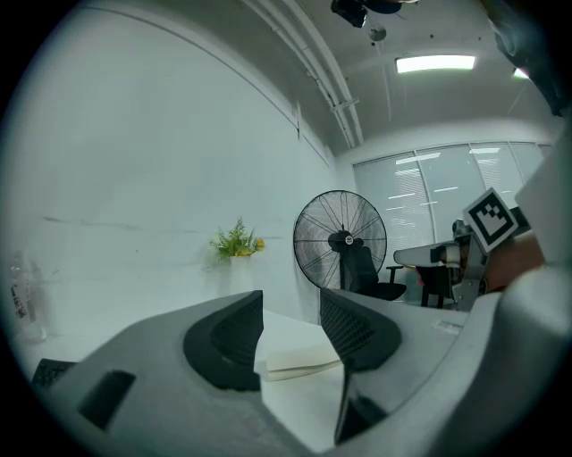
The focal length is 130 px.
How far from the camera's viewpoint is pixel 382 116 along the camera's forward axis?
1.734 meters

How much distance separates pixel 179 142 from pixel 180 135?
3.4cm

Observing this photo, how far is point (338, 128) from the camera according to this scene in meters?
2.250

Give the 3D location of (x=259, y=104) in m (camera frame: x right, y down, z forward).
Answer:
(-0.204, -0.866, 0.747)

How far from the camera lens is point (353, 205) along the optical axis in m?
1.000

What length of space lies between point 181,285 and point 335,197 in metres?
1.034

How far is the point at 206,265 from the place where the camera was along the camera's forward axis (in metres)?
0.437

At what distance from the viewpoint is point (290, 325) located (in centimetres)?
39.6

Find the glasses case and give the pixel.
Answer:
[298, 355]

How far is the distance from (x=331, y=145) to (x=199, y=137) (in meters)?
2.468

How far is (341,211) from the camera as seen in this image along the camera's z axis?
1.002 m

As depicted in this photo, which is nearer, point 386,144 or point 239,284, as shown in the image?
point 239,284

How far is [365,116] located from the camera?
192.1 cm

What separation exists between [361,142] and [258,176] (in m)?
2.234

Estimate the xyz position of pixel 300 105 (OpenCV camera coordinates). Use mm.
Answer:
(159, -1598, 1412)

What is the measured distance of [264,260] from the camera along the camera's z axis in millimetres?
672

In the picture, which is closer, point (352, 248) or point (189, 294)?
point (189, 294)
